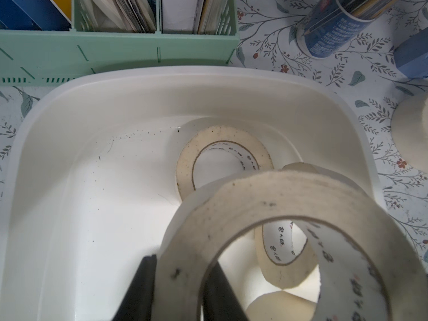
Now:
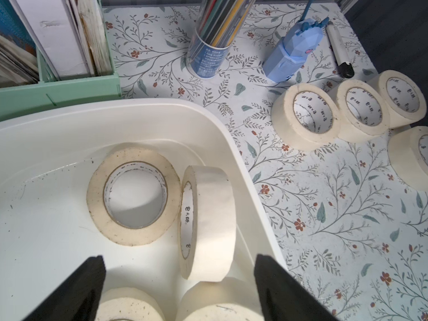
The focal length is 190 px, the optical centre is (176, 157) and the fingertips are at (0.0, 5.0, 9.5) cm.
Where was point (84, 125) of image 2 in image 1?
[189, 91]
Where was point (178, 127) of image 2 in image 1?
[290, 113]
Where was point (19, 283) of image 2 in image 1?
[100, 233]
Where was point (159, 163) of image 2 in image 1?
[255, 149]
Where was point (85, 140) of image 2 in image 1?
[181, 106]
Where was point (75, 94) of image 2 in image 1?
[183, 53]
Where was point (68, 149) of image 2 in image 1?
[162, 112]
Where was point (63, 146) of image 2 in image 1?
[158, 109]
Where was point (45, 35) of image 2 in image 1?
out of view
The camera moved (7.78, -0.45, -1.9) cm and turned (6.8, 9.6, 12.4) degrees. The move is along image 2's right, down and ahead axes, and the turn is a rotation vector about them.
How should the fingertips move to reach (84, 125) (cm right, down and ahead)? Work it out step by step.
Match in image 1: (189, 91)
Lens distortion: small
Corrected for the turn = (189, 91) rotated by (-6.8, -9.6, -12.4) degrees = (146, 117)
Parallax in x = 146 - 84 = 62 px
Pixels from centre = 146 - 176 = -30 px
Depth = (focal length * move right - pixels from centre * move ahead) / parallax = (190 * 7.78 - (-30) * (-1.9)) / 62 = (1478.2 - 57) / 62 = 1421.2 / 62 = 22.9 cm
Right of the camera ~ -11.2 cm
Down from the camera ~ -3.6 cm
From the fingertips = (right, down, depth) - fingertips = (-11.2, -3.6, 22.9) - (0.0, 5.0, 9.5) = (-11.2, -8.6, 13.4) cm
Between the fingers? no
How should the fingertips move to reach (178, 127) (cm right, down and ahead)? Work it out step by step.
Match in image 1: (290, 113)
Lens distortion: small
Corrected for the turn = (290, 113) rotated by (-6.8, -9.6, -12.4) degrees = (240, 121)
Parallax in x = 240 - 178 = 62 px
Pixels from centre = 240 - 176 = 64 px
Depth = (focal length * move right - pixels from centre * move ahead) / parallax = (190 * 7.78 - 64 * (-1.9)) / 62 = (1478.2 - (-121.6)) / 62 = 1599.8 / 62 = 25.8 cm
Right of the camera ~ 0.2 cm
Down from the camera ~ -3.9 cm
From the fingertips = (right, down, depth) - fingertips = (0.2, -3.9, 25.8) - (0.0, 5.0, 9.5) = (0.2, -8.9, 16.3) cm
Between the fingers? no
